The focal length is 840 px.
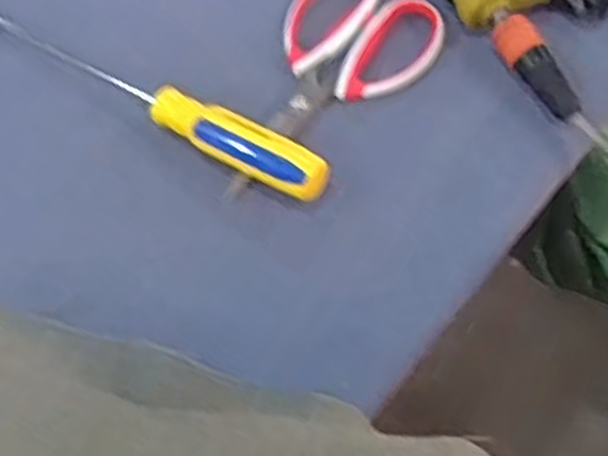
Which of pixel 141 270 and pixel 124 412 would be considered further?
pixel 141 270

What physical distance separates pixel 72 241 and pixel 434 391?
758 mm

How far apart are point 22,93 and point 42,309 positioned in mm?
146

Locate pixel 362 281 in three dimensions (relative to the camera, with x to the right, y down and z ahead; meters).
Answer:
(0.034, 0.031, 0.484)

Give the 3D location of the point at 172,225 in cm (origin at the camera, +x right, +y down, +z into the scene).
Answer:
(-7.4, -0.2, 49.6)

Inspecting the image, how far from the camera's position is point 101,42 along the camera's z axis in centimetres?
56.5

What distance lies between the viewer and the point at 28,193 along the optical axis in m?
0.513

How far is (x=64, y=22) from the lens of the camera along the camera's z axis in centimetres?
57.6

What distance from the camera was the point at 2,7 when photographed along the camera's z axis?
0.579m

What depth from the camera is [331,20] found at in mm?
595

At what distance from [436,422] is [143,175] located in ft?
2.458

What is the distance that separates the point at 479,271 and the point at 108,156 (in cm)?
23.0

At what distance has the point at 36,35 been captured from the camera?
56.7cm

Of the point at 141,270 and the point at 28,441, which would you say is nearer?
the point at 28,441

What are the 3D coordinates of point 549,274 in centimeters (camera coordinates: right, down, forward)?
(26.5, 5.0, 88.8)

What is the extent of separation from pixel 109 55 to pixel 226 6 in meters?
0.087

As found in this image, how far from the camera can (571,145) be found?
51.3 centimetres

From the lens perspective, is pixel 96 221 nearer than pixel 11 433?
No

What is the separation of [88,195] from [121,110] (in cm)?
6.1

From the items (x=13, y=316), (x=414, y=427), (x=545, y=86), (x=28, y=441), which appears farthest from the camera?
(x=414, y=427)

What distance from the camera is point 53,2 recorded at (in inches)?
23.04

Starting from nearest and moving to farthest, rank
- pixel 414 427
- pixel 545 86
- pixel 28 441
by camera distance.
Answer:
1. pixel 28 441
2. pixel 545 86
3. pixel 414 427

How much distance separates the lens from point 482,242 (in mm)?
495
